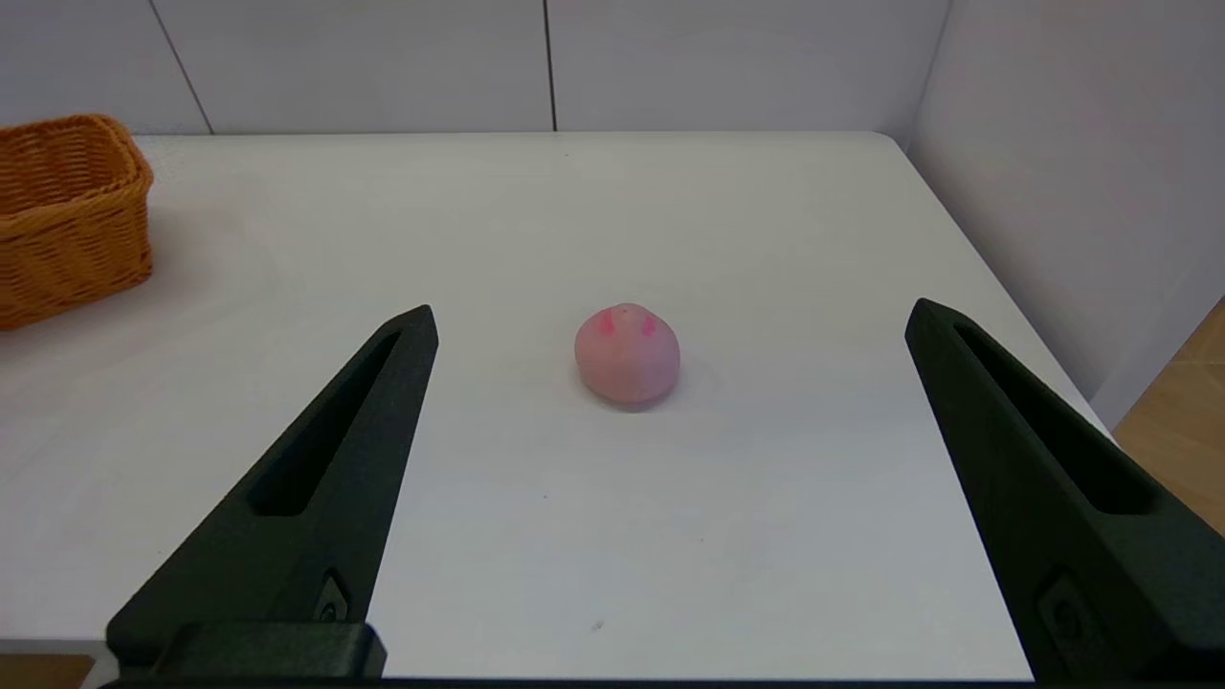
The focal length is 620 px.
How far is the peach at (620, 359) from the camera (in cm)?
35.2
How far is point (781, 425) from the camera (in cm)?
35.0
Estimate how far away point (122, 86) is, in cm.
66.4
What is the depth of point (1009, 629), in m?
0.258
